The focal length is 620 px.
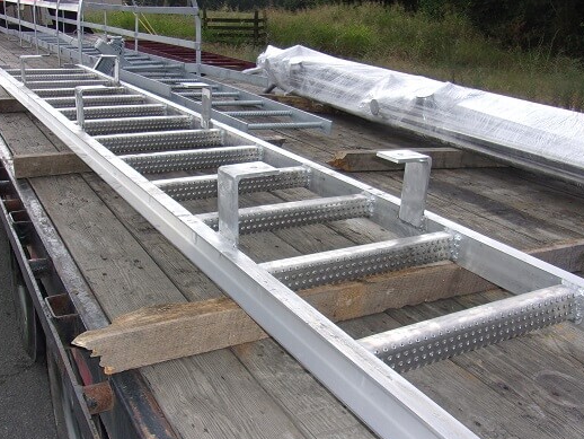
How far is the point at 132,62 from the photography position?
7.91 m

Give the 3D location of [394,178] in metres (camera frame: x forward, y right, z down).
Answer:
(4.20, 0.69, -0.27)

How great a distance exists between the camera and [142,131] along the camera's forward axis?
417 centimetres

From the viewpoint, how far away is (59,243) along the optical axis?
2.70 metres

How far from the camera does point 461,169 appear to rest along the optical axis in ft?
14.9

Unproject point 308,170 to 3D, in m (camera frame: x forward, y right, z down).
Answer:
(2.90, 0.08, -0.23)

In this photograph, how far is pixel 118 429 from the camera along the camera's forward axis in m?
1.75

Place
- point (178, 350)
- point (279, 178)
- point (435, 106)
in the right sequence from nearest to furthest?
point (178, 350) → point (279, 178) → point (435, 106)

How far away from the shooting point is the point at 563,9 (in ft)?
72.9

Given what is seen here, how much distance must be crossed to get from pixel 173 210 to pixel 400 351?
108 cm

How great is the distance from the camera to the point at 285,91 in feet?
22.0

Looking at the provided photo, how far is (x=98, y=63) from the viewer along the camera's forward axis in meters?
6.47

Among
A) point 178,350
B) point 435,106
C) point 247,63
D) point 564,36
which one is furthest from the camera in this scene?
point 564,36

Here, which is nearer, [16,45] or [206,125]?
[206,125]

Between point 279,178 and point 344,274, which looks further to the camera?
point 279,178

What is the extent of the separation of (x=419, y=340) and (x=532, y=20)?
81.0 feet

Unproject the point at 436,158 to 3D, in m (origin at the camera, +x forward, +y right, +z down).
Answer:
(4.44, 1.03, -0.44)

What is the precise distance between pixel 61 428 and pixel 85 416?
122 cm

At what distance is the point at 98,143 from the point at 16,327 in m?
1.62

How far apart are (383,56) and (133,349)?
1668cm

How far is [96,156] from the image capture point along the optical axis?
309 centimetres

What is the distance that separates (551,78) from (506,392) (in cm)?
1175

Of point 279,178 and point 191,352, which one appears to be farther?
point 279,178
